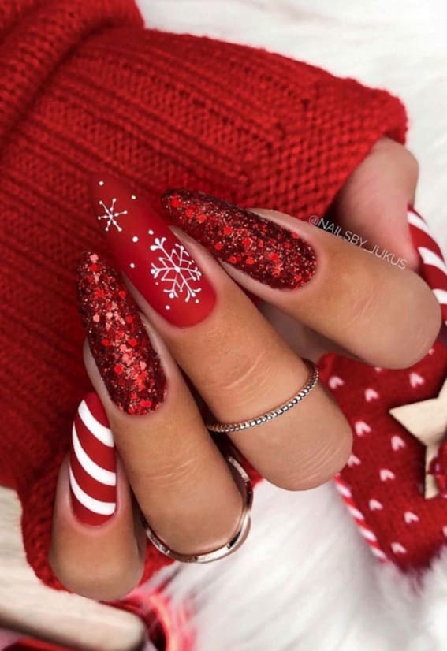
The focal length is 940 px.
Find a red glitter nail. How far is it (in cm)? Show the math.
Position in the image: (119, 338)
Edge pixels: (84, 253), (146, 412)
Size in the image = sqrt((146 - 84)^2 + (412 - 253)^2) = 171 px
True size ≈ 2.4 cm
Depth = focal length * true size / size in the image = 940 * 2.4 / 171 = 13.2 cm
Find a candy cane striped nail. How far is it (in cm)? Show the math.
Position in the image: (93, 464)
Edge pixels: (90, 393), (94, 524)
Size in the image = sqrt((94 - 90)^2 + (524 - 393)^2) = 131 px
True size ≈ 1.9 cm
Depth = focal length * true size / size in the image = 940 * 1.9 / 131 = 13.6 cm
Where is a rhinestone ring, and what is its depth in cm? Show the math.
Position in the image: (274, 411)
Edge pixels: (210, 431), (318, 380)
Size in the image = sqrt((318 - 210)^2 + (431 - 380)^2) = 119 px
True size ≈ 1.8 cm
Depth = focal length * true size / size in the image = 940 * 1.8 / 119 = 14.2 cm
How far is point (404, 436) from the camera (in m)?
0.17
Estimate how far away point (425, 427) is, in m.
0.17
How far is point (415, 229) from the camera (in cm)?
14.6
